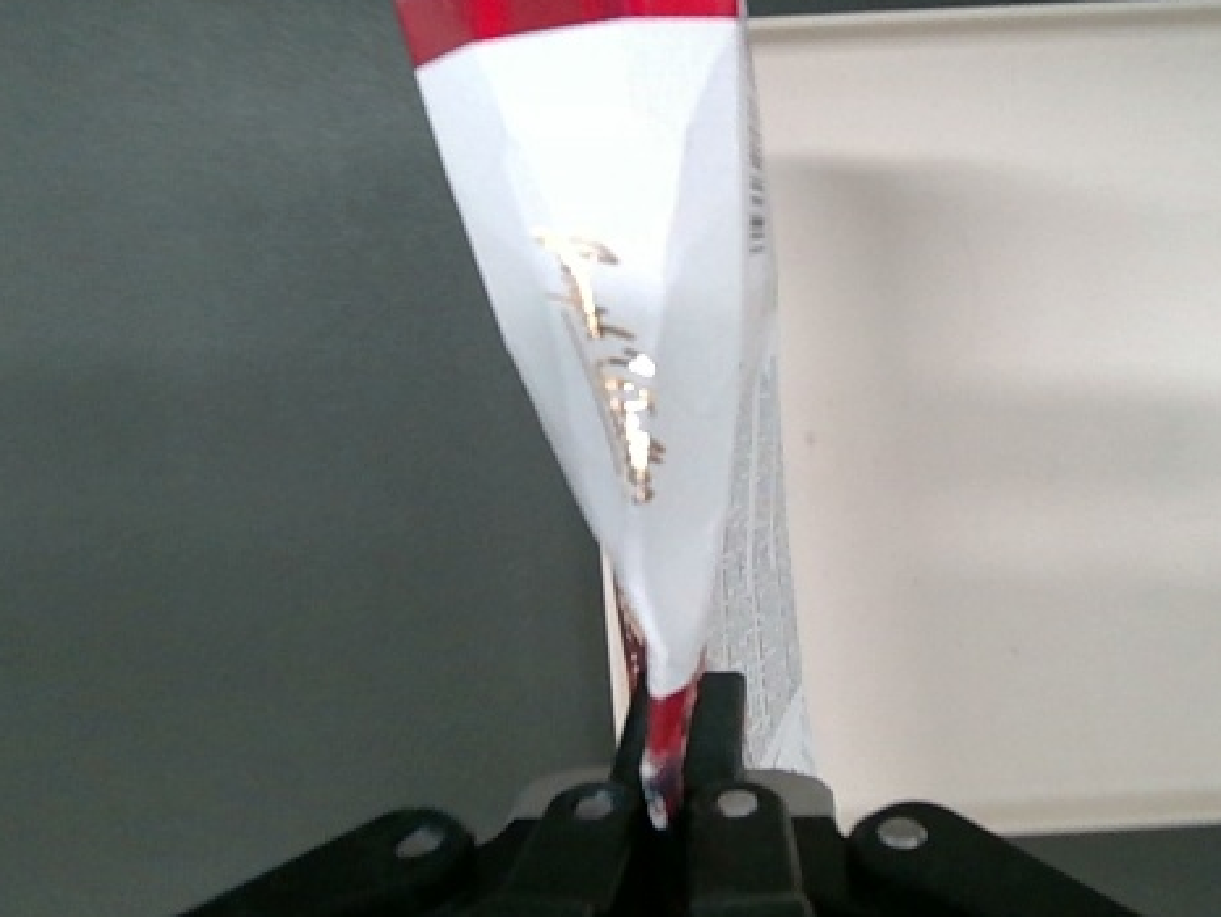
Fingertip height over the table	17.5 cm
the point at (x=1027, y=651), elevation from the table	0.0 cm
